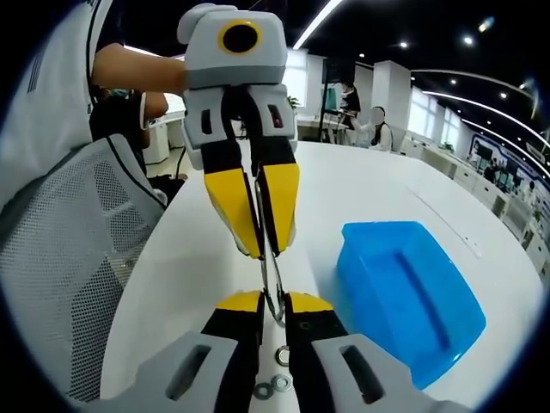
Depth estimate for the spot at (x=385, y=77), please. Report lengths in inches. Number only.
105.0
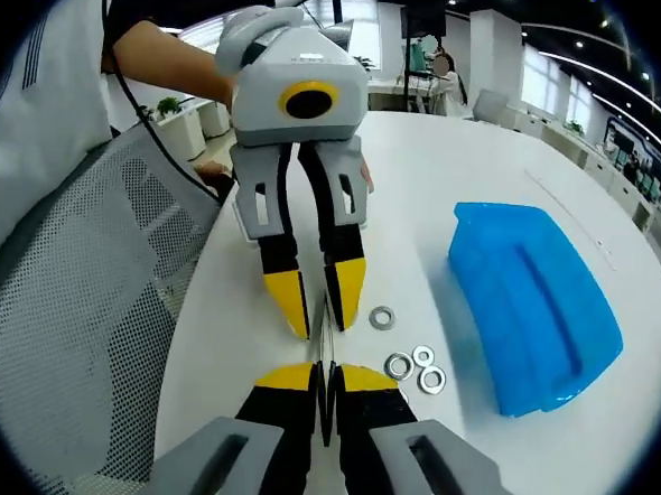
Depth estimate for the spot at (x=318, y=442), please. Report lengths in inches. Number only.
4.0
